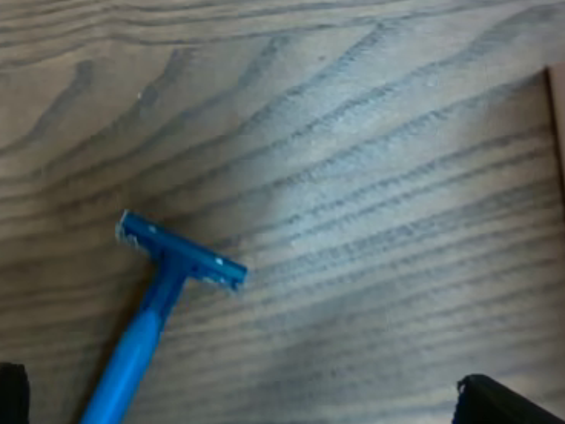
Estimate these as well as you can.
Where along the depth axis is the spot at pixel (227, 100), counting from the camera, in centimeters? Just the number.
15.8
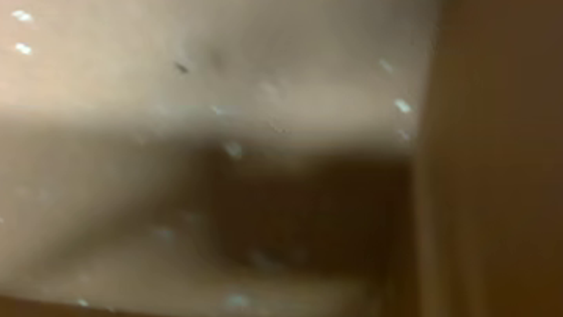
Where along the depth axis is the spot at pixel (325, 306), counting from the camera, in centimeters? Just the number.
16.6
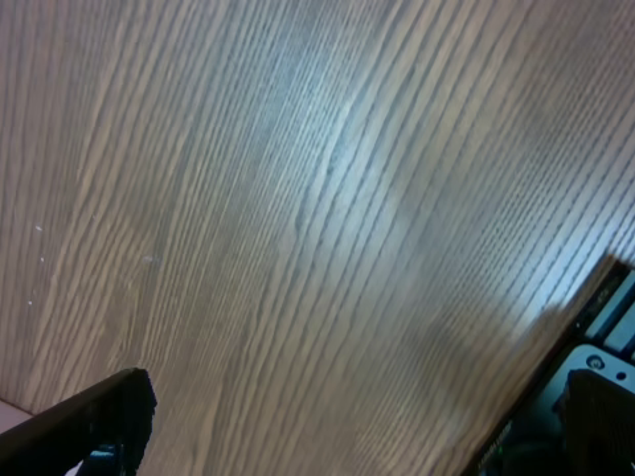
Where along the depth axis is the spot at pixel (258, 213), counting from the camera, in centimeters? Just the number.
31.2
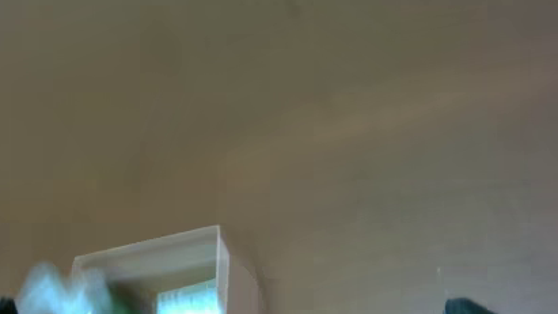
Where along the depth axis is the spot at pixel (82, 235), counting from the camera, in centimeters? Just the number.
65.4
